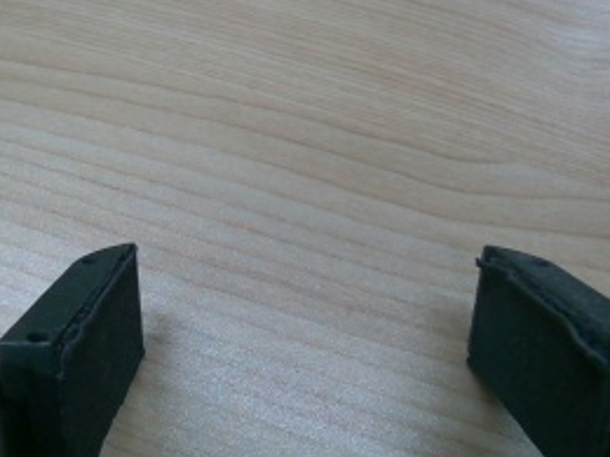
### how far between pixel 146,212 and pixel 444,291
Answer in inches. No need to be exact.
About 3 in.

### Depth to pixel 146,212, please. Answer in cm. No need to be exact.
Somewhere near 12 cm.

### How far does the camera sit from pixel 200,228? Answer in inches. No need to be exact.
5 in.

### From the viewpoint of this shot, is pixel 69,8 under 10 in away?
yep

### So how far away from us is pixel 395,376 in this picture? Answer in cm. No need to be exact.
About 10 cm from the camera.

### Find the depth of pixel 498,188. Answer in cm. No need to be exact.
Roughly 13 cm.

